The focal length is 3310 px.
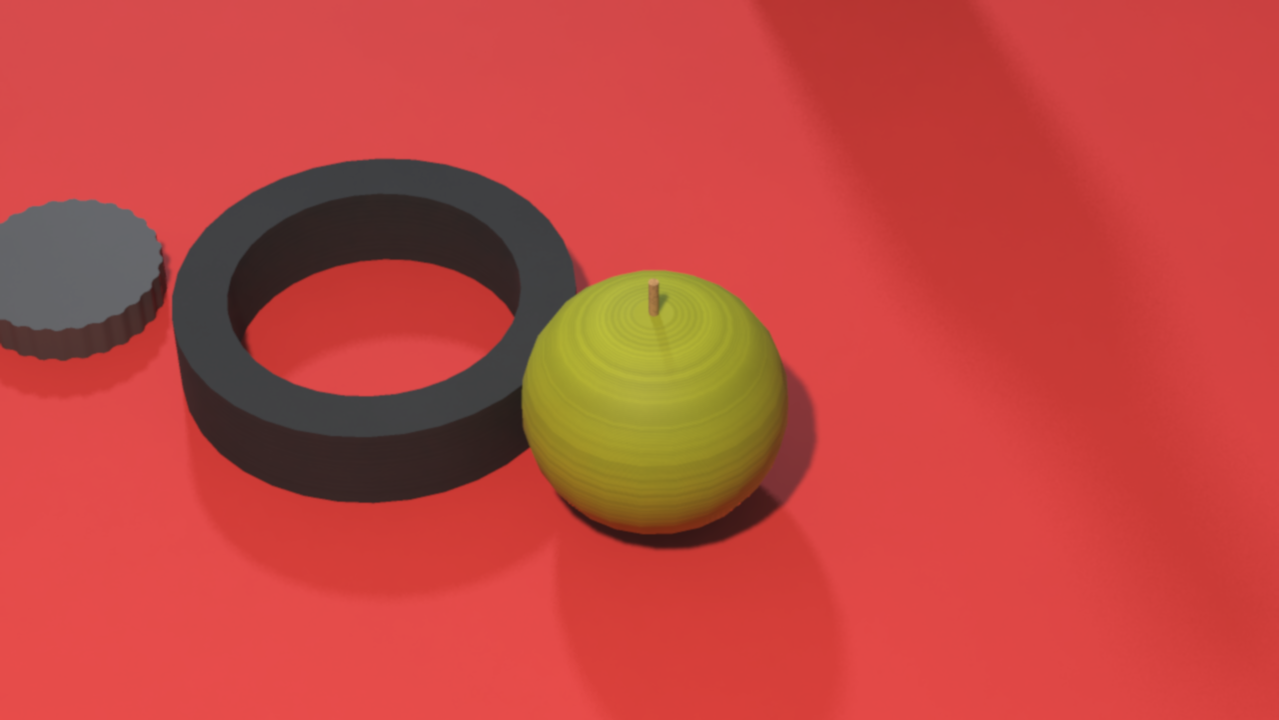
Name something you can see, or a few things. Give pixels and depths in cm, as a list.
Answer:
- cap (77, 279): 88.0 cm

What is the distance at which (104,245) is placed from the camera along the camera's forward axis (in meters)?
0.890

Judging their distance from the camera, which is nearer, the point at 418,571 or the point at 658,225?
the point at 418,571

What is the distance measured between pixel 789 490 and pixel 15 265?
21.8 cm

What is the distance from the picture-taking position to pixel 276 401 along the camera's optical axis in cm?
82.9

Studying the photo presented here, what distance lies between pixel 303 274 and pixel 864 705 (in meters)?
0.208

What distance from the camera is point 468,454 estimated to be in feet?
2.735

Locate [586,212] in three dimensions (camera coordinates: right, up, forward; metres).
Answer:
(-0.015, 0.041, 0.913)

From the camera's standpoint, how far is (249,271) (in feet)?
2.866

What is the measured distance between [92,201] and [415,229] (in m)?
0.090

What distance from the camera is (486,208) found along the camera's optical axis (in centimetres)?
87.9

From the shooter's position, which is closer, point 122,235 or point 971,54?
point 122,235

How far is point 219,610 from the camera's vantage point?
81.2 centimetres

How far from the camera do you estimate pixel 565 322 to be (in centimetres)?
80.4

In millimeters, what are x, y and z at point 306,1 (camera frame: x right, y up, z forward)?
(-99, 106, 981)

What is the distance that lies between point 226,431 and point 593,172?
0.144m

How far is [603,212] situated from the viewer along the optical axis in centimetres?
91.3

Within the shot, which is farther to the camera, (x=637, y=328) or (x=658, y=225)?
(x=658, y=225)
